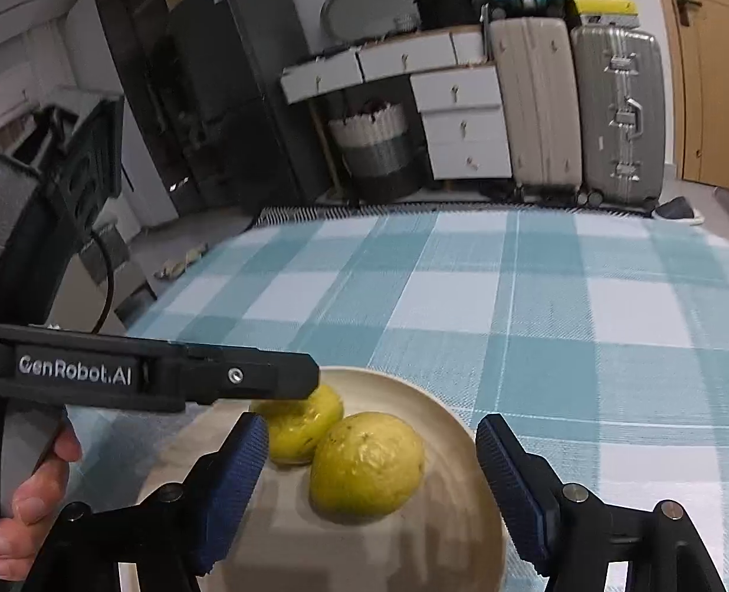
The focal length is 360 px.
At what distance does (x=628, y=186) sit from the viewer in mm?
1083

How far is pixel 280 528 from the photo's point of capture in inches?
6.15

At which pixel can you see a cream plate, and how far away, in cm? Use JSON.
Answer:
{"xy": [450, 589], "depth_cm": 11.1}

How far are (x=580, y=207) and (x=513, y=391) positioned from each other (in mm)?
1333

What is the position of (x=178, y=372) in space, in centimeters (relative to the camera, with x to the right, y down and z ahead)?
(-5.2, 2.0, 8.9)

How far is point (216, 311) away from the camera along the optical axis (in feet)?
1.203

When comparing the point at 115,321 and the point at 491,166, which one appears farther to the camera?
the point at 491,166

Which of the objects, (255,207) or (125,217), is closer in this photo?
(255,207)

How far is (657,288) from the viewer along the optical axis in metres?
0.218

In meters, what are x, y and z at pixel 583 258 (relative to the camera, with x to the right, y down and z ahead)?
(0.189, -0.036, 0.272)

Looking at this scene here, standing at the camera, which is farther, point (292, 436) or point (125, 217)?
point (125, 217)

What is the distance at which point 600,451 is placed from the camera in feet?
0.472

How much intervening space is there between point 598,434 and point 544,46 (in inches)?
53.64

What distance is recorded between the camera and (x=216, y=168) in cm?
214.3

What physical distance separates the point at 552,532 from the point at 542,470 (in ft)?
0.068

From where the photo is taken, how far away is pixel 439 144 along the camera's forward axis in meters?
1.423

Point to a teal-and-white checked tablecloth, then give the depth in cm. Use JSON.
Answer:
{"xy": [580, 330], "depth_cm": 21.3}

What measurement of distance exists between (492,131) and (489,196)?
29.6cm

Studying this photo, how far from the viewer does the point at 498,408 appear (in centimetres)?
18.7
